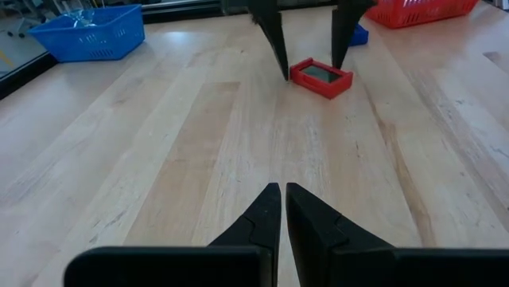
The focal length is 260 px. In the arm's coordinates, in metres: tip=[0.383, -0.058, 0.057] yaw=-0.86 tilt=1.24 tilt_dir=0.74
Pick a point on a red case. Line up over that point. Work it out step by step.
Red case: at (326, 88)
Where the gripper would land: (284, 262)
Error right in the image ≈ 0.057 m
Error up in the image ≈ 0.166 m
Image right, in the arm's axes = (cos(yaw), sin(yaw)) = (cos(-0.86), sin(-0.86)) = (0.652, -0.758)
Image up, in the arm's axes = (-sin(yaw), cos(yaw)) = (0.758, 0.652)
Move = error right × image right + error up × image up = 0.057 × (0.652, -0.758) + 0.166 × (0.758, 0.652) = (0.163, 0.065) m
Target = tip + move = (0.383, -0.058) + (0.163, 0.065) = (0.546, 0.007) m
Length of the move = √(0.163² + 0.065²) = 0.175 m
Lined up already (within 0.02 m)? 0.175 ≥ 0.02, so no
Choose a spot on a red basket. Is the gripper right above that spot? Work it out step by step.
Red basket: at (396, 13)
Where the gripper would land: (284, 262)
Error right in the image ≈ 0.184 m
Error up in the image ≈ 0.318 m
Image right, in the arm's axes = (cos(yaw), sin(yaw)) = (cos(-0.86), sin(-0.86)) = (0.652, -0.758)
Image up, in the arm's axes = (-sin(yaw), cos(yaw)) = (0.758, 0.652)
Move = error right × image right + error up × image up = 0.184 × (0.652, -0.758) + 0.318 × (0.758, 0.652) = (0.361, 0.068) m
Target = tip + move = (0.383, -0.058) + (0.361, 0.068) = (0.744, 0.010) m
Length of the move = √(0.361² + 0.068²) = 0.367 m
Lined up (within 0.02 m)? 0.367 ≥ 0.02, so no
